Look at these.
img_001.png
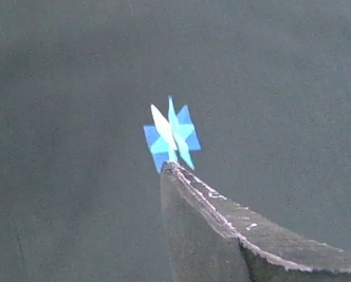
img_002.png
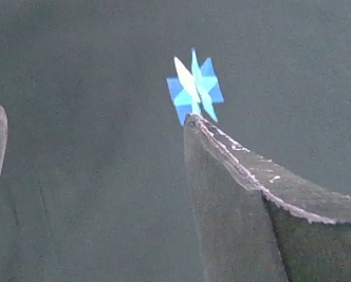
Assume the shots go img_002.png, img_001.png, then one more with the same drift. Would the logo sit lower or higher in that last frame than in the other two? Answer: Lower
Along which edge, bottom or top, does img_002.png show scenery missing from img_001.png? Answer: Bottom
